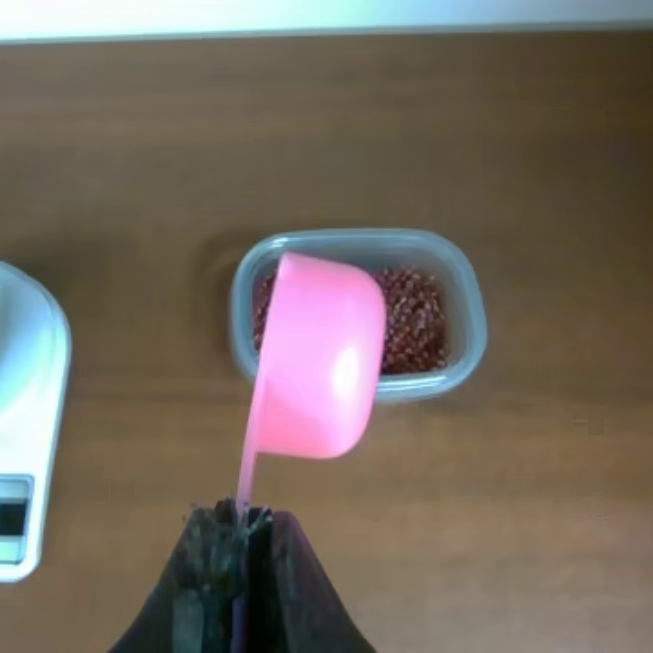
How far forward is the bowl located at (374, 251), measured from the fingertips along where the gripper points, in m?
0.329
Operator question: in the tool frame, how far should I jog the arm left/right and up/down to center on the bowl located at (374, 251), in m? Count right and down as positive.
0.083, 0.054
